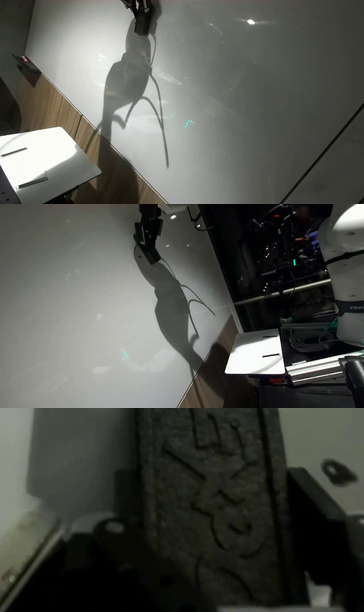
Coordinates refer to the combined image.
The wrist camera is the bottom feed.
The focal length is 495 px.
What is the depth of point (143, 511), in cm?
14.5
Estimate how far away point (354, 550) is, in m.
0.110
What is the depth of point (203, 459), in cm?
15.8
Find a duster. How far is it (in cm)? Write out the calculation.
Location: (209, 430)
Edge pixels: (140, 485), (284, 462)
Span in pixels = sqrt((284 - 140)**2 + (485 - 462)**2) = 146 px
Actual span ~ 4.7 cm
Depth = focal length * actual span / span in pixels = 495 * 4.7 / 146 = 15.9 cm
